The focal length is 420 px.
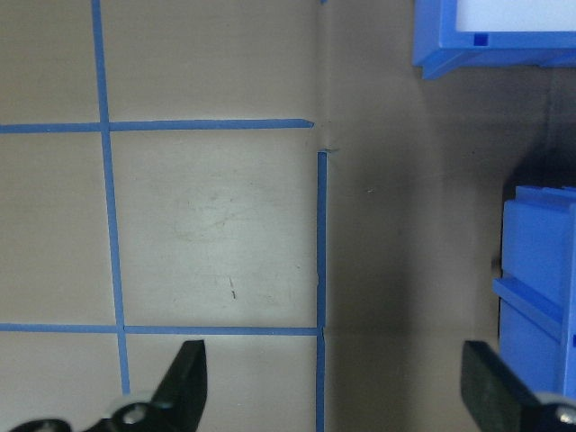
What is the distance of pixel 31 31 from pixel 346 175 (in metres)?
0.379

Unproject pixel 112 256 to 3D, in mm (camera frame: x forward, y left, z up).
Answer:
(489, 210, -48)

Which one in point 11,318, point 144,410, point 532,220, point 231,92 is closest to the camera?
point 144,410

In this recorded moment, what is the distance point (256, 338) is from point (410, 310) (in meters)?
0.183

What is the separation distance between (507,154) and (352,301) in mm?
233

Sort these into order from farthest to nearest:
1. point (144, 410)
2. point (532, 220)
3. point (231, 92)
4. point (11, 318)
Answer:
point (11, 318), point (231, 92), point (532, 220), point (144, 410)

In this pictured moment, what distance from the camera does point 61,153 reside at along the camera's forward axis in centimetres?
47.2

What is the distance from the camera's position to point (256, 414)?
1.681 ft

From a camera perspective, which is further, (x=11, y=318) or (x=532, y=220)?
(x=11, y=318)

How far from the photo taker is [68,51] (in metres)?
0.454

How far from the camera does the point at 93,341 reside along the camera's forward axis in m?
0.509

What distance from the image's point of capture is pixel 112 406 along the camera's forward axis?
0.520 m

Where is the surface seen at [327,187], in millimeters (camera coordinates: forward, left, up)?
(463, -39, 32)

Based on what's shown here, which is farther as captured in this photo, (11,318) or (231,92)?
(11,318)

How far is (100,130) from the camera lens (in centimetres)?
46.6

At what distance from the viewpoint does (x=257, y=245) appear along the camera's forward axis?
478mm

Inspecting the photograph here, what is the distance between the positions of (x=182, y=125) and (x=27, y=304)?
293 mm

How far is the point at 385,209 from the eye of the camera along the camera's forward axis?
0.463m

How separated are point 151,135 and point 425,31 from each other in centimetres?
30.2

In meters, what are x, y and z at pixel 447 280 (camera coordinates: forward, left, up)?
(0.472, -0.177, -0.073)

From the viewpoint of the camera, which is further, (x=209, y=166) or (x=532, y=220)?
(x=209, y=166)

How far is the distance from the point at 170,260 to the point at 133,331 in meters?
0.102

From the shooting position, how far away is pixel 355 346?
19.34 inches
